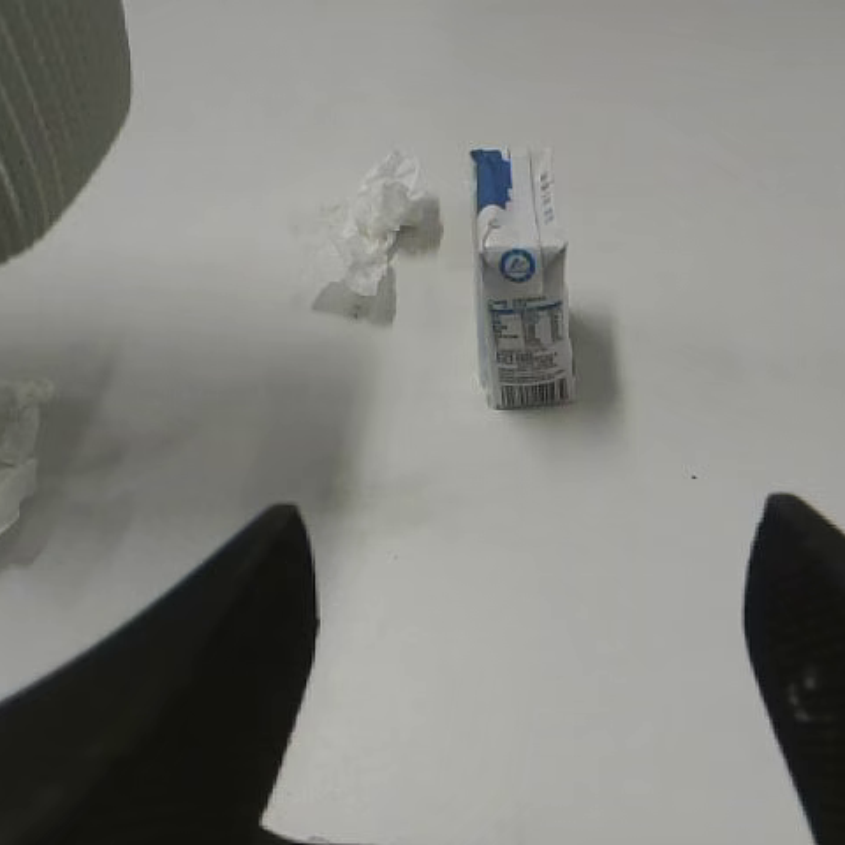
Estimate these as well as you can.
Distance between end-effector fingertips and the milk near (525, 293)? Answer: The gap between the jaw tips and the milk near (525, 293) is about 8.2 in.
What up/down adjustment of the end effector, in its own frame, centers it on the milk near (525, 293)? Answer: In gripper coordinates, the vertical correction needed to align with the milk near (525, 293) is 1.0 in down.
